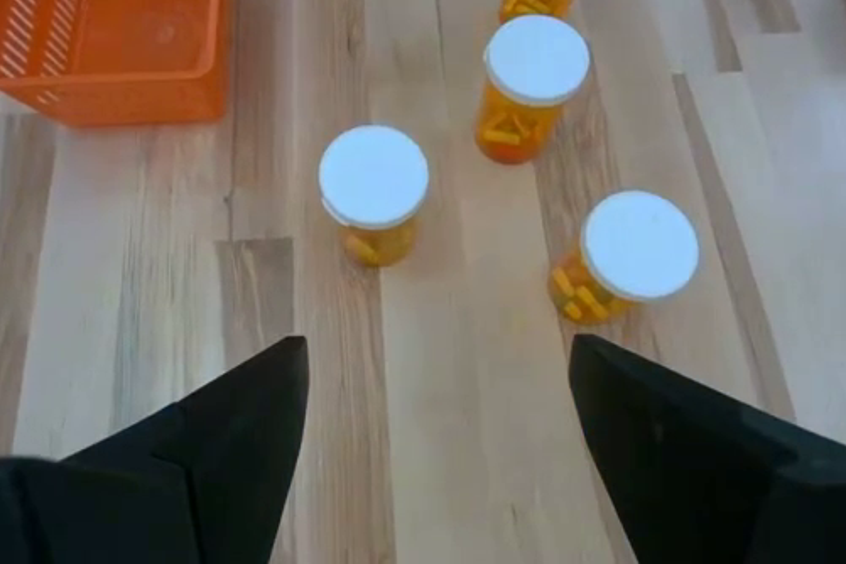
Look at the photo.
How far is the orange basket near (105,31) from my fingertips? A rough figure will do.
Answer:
32 cm
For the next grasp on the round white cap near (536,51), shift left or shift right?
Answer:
right
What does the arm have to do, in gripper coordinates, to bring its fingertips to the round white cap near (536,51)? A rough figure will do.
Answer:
right 5 cm, up 6 cm, forward 16 cm
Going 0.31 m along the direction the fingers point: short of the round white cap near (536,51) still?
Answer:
no
